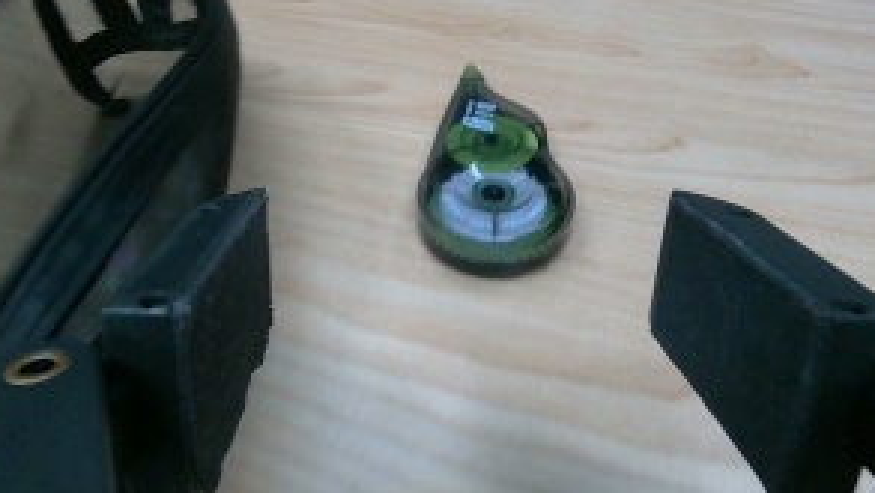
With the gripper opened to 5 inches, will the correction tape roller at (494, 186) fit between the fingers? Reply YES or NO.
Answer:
YES
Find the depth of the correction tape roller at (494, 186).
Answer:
204 millimetres
